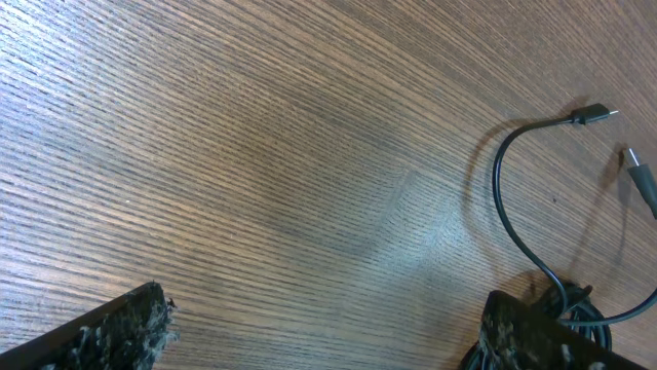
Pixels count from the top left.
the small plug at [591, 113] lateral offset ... 159 mm to the right
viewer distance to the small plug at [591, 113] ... 199 mm
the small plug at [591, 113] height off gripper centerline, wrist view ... 24 mm up
